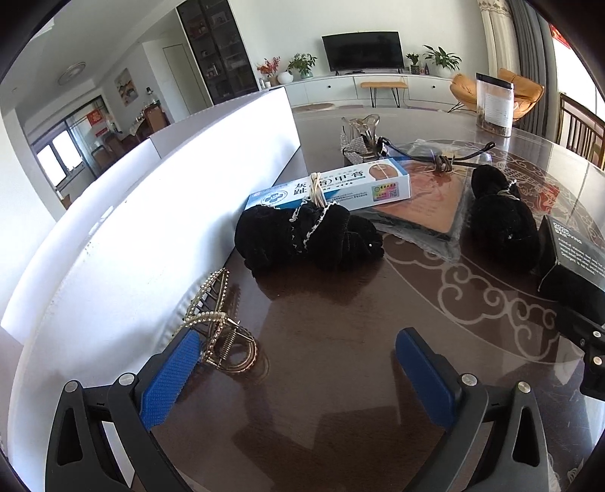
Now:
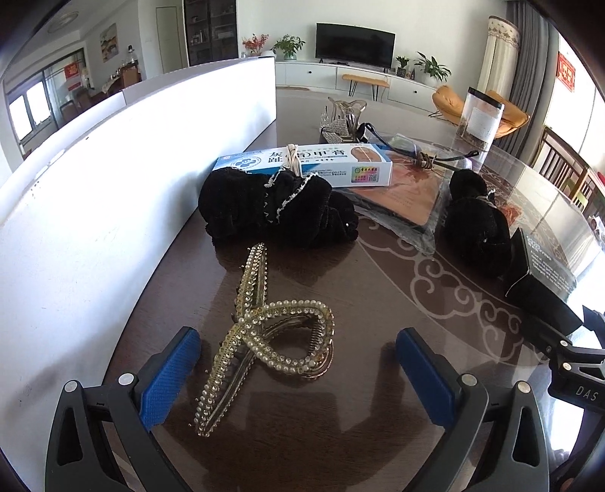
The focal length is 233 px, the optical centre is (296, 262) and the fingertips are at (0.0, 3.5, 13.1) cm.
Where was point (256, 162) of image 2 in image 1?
[283, 196]
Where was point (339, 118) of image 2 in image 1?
[355, 137]
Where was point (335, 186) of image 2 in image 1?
[359, 207]
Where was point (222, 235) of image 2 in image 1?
[259, 268]
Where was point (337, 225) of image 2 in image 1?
[360, 247]
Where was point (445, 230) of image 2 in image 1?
[471, 233]
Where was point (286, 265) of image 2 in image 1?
[322, 288]
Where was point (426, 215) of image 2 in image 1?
[450, 221]
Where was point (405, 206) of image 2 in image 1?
[428, 216]
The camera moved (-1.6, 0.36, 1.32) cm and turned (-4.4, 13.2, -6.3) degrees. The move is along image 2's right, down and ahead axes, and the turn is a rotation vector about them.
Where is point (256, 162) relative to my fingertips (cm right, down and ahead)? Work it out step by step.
In image 1: (283, 196)
Lens distortion: too large to triangulate
Estimated depth ≈ 16.8 cm
Right of the camera ≈ -3.1 cm
Down from the camera ≈ -7.8 cm
Offset = (right, down, depth) - fingertips = (-3.1, -7.8, 16.8) - (0.0, 3.5, 13.1) = (-3.1, -11.3, 3.7) cm
Would the fingertips close on that exact spot? no
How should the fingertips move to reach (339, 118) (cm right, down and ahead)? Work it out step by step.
In image 1: (355, 137)
Lens distortion: too large to triangulate
Estimated depth ≈ 22.2 cm
Right of the camera ≈ 4.8 cm
Down from the camera ≈ -16.2 cm
Offset = (right, down, depth) - fingertips = (4.8, -16.2, 22.2) - (0.0, 3.5, 13.1) = (4.8, -19.7, 9.1) cm
Would the fingertips close on that exact spot? no
